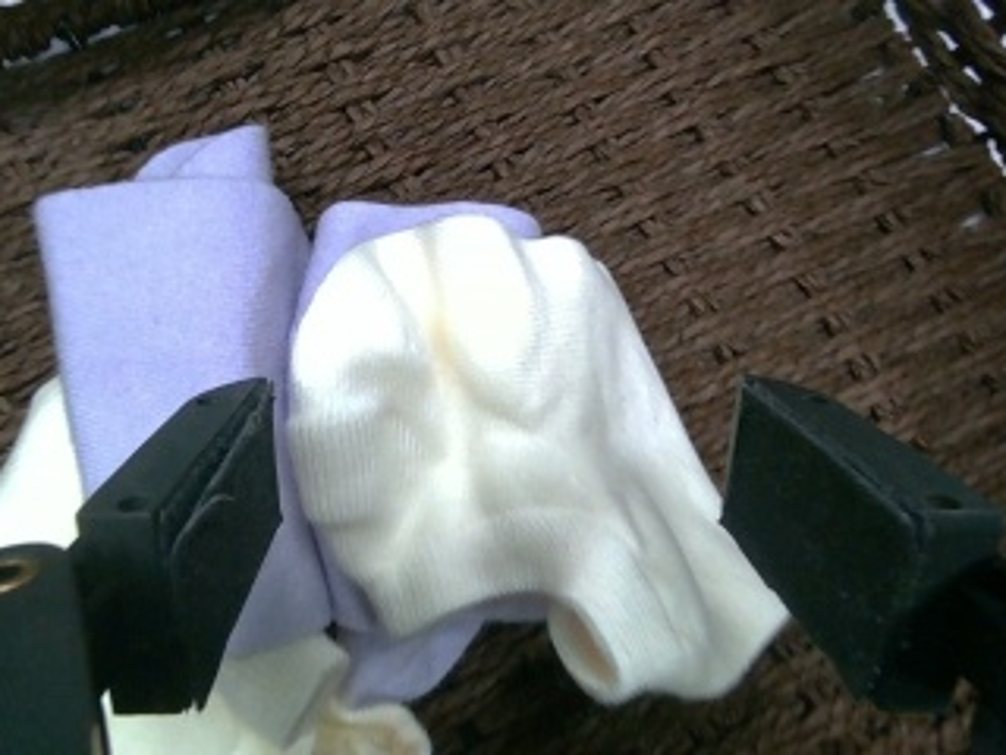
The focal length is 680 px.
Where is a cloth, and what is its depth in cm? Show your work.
Location: (504, 479)
Opposite edges: (377, 239), (617, 700)
Span in pixels = sqrt((617 - 377)^2 + (700 - 239)^2) = 520 px
Real span: about 9.7 cm
Distance from the camera = focal length * real span / span in pixels = 680 * 9.7 / 520 = 12.7 cm
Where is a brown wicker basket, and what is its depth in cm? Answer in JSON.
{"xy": [730, 136], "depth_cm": 17.5}
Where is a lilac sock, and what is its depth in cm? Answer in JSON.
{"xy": [174, 246], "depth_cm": 11.8}
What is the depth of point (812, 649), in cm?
15.3
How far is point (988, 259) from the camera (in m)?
0.174
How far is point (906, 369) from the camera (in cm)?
16.7
